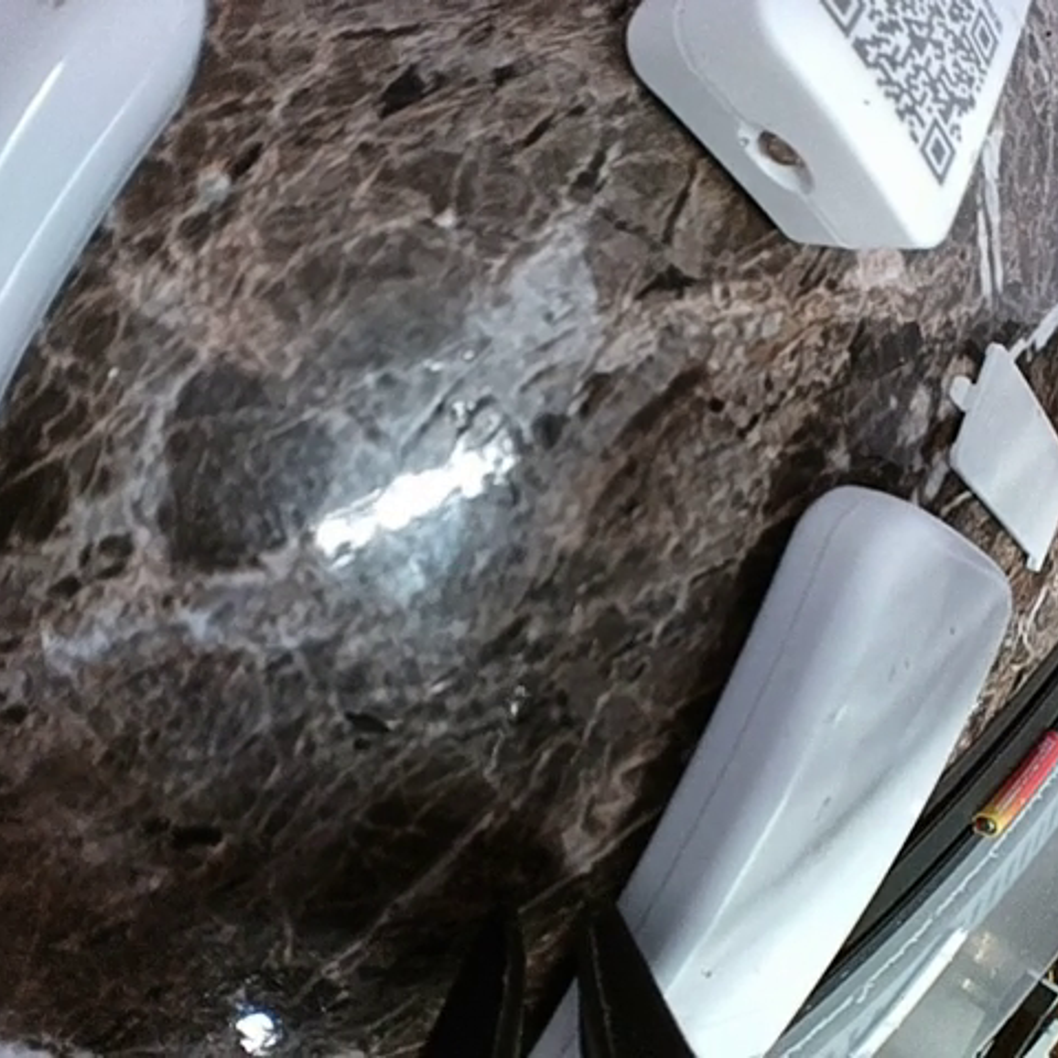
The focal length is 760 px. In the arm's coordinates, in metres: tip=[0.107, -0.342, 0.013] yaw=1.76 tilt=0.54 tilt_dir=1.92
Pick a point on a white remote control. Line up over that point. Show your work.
White remote control: at (845, 109)
Going straight down, the gripper lands at: (537, 914)
Offset right in the picture ≈ 0.021 m
Offset up in the picture ≈ 0.097 m
Picture right, in the arm's axes = (cos(yaw), sin(yaw)) = (cos(1.76), sin(1.76)) = (-0.188, 0.982)
Picture up, in the arm's axes = (-sin(yaw), cos(yaw)) = (-0.982, -0.188)
Move = offset right × picture right + offset up × picture up = 0.021 × (-0.188, 0.982) + 0.097 × (-0.982, -0.188) = (-0.099, 0.002) m
New position = tip + move = (0.107, -0.342) + (-0.099, 0.002) = (0.008, -0.340) m
Length of the move = √((-0.099)² + 0.002²) = 0.099 m
Lined up to begin with (within 0.02 m)? 0.099 ≥ 0.02, so no
